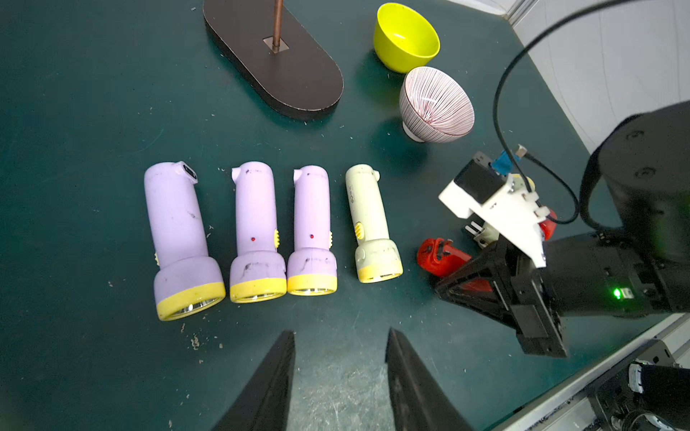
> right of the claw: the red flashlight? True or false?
True
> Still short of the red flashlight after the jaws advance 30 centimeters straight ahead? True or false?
False
